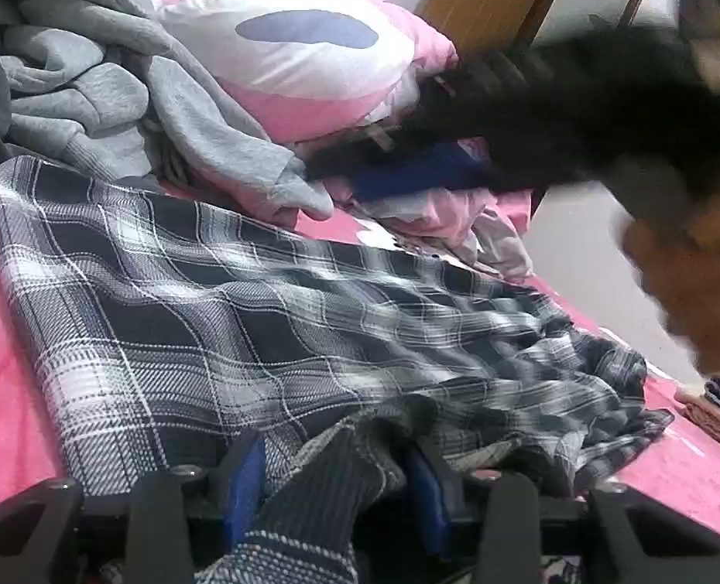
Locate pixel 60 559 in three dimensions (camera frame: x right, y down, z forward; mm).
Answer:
(-42, 37, 67)

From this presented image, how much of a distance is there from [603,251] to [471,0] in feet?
4.560

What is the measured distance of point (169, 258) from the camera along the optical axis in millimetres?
244

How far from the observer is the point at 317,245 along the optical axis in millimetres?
359

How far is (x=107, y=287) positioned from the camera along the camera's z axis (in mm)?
176

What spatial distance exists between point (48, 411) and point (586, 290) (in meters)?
2.202

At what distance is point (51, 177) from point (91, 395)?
0.149 metres

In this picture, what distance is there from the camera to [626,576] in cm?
6.4

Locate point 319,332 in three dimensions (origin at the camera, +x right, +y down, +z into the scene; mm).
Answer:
(-17, 17, 249)

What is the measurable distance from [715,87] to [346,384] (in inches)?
6.61

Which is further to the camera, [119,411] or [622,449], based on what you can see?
[622,449]

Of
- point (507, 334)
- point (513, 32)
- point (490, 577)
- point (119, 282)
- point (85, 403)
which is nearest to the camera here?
point (490, 577)

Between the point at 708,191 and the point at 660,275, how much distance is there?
32 mm

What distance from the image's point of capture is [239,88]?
0.578 metres

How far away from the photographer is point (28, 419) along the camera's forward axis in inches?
4.67

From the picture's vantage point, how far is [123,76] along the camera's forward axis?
35.9cm

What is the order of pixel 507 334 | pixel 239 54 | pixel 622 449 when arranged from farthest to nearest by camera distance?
pixel 239 54
pixel 507 334
pixel 622 449

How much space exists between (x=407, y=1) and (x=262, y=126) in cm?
240.2

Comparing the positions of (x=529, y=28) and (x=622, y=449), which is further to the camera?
(x=529, y=28)

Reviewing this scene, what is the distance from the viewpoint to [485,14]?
8.732 feet

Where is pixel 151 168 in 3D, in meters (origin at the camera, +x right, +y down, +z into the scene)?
(-0.154, -0.093, 0.405)

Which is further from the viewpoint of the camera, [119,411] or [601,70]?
[601,70]

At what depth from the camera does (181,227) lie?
11.07 inches
